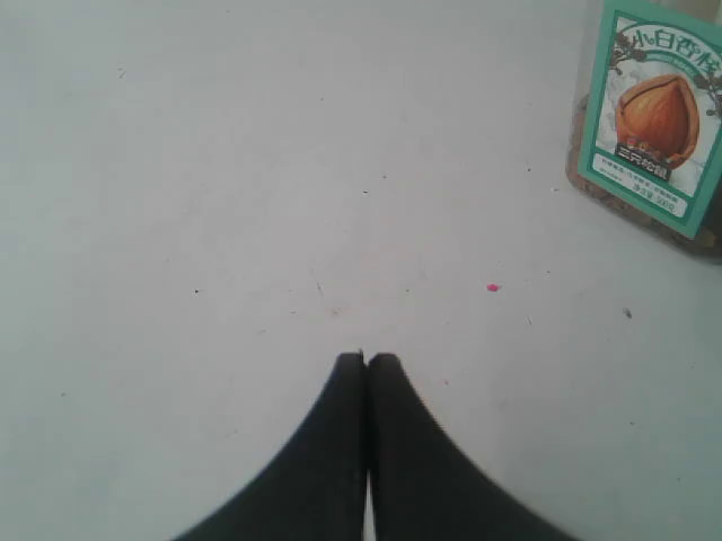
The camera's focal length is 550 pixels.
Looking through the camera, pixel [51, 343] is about 29.0 centimeters away.
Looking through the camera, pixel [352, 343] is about 26.0 centimeters away.
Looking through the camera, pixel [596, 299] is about 25.2 centimeters away.
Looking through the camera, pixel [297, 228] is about 31.1 centimeters away.
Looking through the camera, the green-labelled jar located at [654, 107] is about 20.9 centimeters away.
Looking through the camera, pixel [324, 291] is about 28.2 centimeters away.
